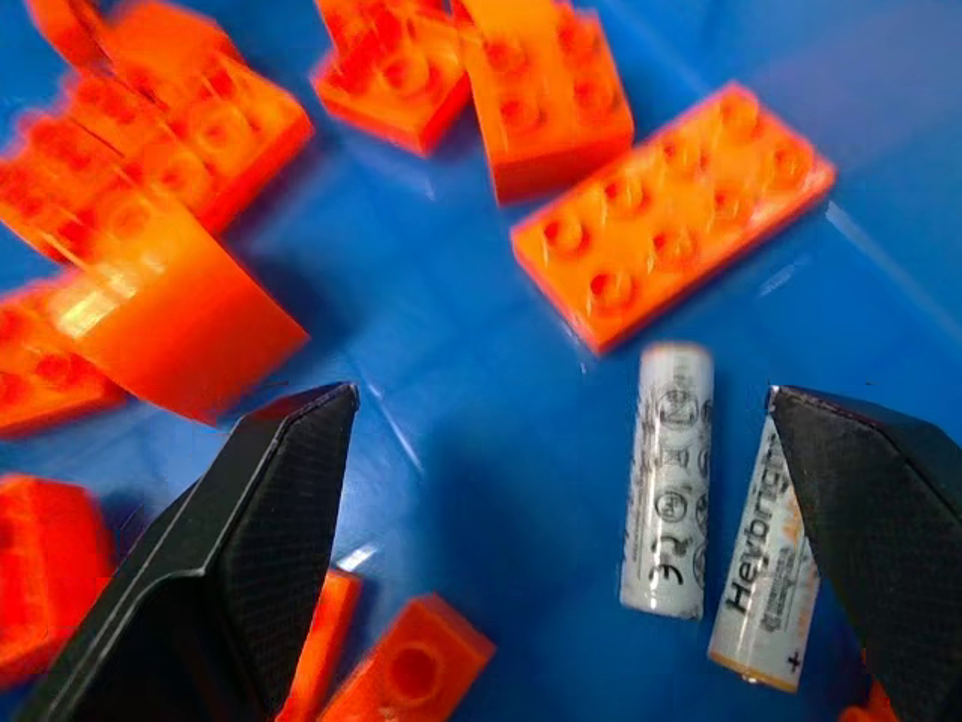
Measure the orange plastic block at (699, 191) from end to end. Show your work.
Actual size ≈ 6.2 cm
Edges: (548, 297), (790, 129)
Size in pixels = sqrt((790 - 548)^2 + (297 - 129)^2) = 295 px
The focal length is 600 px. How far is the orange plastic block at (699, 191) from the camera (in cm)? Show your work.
Distance = focal length * actual size / size in pixels = 600 * 6.2 / 295 = 12.6 cm
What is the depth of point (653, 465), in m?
0.106
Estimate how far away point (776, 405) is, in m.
0.097
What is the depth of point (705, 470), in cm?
10.7
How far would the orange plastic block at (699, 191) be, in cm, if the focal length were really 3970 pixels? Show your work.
Distance = focal length * actual size / size in pixels = 3970 * 6.2 / 295 = 83.4 cm
